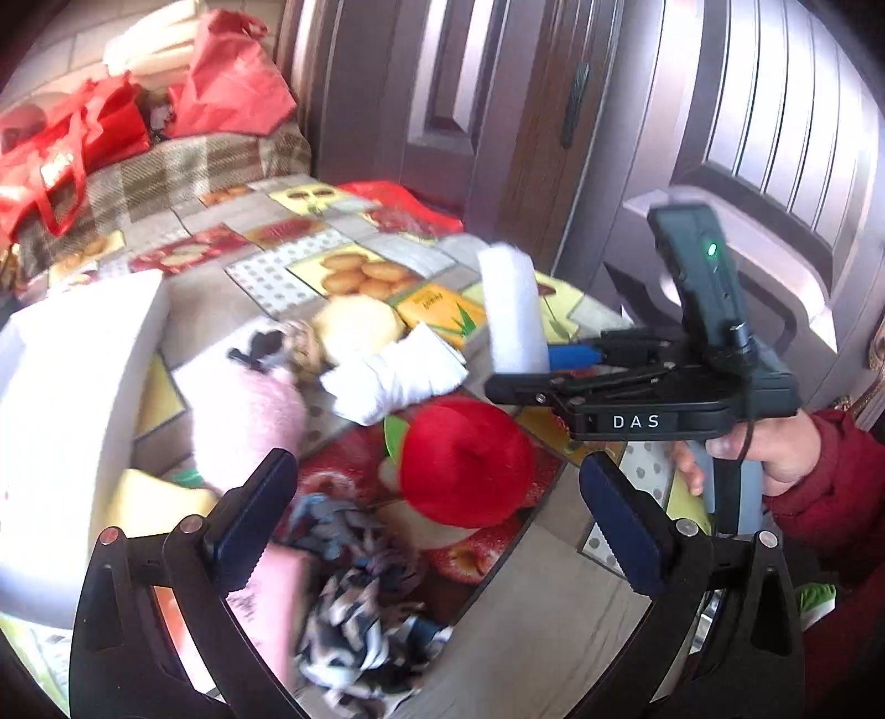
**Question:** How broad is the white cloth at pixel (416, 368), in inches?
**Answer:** 1.5 in

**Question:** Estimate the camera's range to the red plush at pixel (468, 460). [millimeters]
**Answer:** 152 mm

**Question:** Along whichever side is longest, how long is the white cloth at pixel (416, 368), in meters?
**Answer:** 0.084 m

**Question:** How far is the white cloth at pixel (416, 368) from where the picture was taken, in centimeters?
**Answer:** 21.4 cm

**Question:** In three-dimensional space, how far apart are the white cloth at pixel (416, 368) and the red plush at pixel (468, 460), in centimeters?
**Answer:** 8.0 cm

